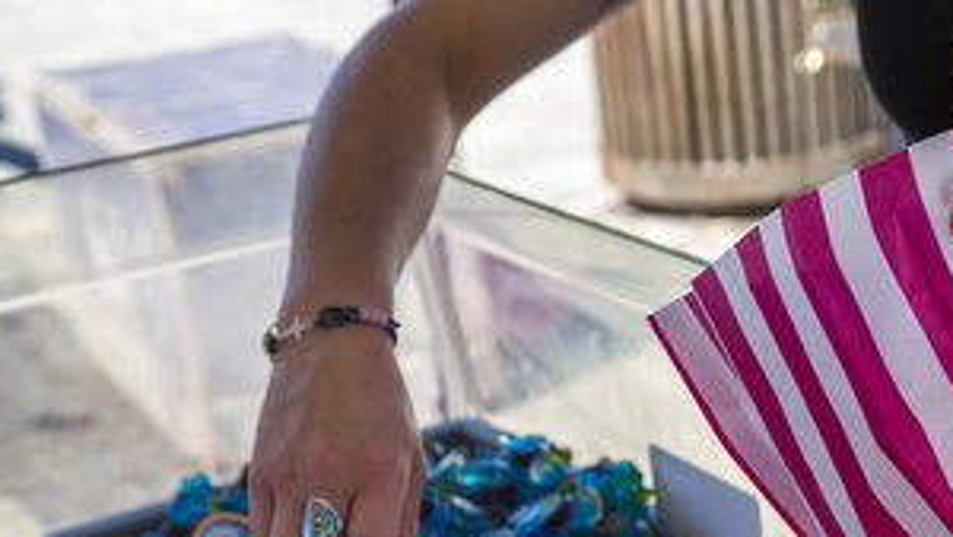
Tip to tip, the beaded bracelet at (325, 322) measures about 0.06 metres.
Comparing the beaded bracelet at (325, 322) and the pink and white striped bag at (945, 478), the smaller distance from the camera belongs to the pink and white striped bag.
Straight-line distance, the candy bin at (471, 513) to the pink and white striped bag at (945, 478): 0.60 metres.
